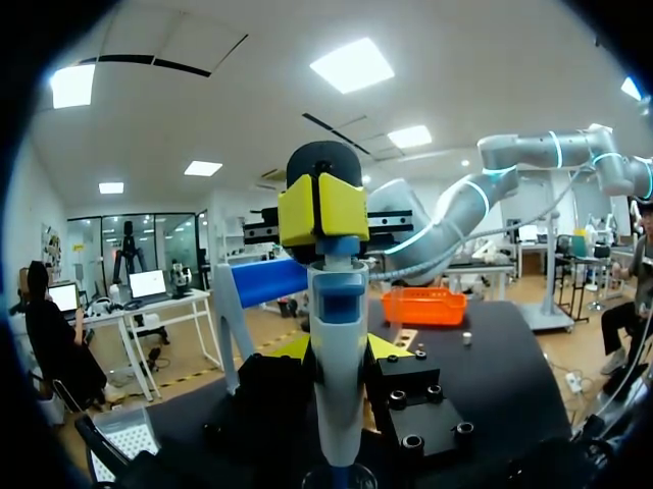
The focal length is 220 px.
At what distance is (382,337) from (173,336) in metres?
3.043

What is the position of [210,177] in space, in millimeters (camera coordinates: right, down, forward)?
(-2518, -1545, 3589)

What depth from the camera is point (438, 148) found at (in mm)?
3303

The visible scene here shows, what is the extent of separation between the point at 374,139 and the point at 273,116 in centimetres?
163.8

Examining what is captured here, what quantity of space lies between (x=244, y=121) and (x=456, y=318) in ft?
9.234

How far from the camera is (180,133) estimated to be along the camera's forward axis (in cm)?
188.7

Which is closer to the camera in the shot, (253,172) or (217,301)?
(217,301)

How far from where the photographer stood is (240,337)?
0.271 m

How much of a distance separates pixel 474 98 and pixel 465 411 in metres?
2.947

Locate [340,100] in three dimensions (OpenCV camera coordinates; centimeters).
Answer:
(3.4, -173.6, 197.5)

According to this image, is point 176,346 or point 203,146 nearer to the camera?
point 176,346

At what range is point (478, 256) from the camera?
2.027 m

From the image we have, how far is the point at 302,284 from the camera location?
40.9 cm

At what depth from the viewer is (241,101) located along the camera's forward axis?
1.698 metres

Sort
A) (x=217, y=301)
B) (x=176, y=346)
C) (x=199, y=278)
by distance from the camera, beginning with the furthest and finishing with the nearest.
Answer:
(x=199, y=278) → (x=176, y=346) → (x=217, y=301)

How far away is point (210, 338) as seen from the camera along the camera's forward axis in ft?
7.524

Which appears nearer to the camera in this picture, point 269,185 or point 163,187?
point 163,187

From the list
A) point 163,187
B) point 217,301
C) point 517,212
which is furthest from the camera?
point 517,212

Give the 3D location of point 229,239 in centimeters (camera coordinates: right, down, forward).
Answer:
(-245.7, -34.8, 449.4)

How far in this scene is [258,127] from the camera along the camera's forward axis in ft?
7.594

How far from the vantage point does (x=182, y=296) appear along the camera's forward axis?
144.6cm

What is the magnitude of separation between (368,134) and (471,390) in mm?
3329

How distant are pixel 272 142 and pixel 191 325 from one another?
3.088 m
